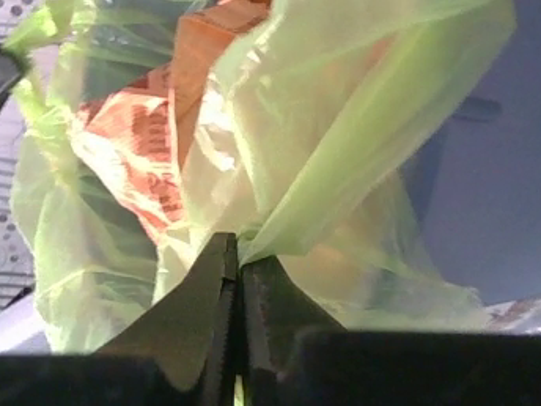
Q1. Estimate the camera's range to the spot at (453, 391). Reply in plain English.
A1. The spot at (453, 391) is at a depth of 3.4 centimeters.

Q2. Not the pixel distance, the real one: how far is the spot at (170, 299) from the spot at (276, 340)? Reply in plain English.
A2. The distance from the spot at (170, 299) to the spot at (276, 340) is 2.3 centimeters.

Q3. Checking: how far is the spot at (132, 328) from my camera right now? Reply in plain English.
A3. The image puts the spot at (132, 328) at a depth of 8.8 centimeters.

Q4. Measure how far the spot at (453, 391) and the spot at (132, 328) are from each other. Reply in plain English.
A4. The real-world distance between the spot at (453, 391) and the spot at (132, 328) is approximately 6.2 centimeters.

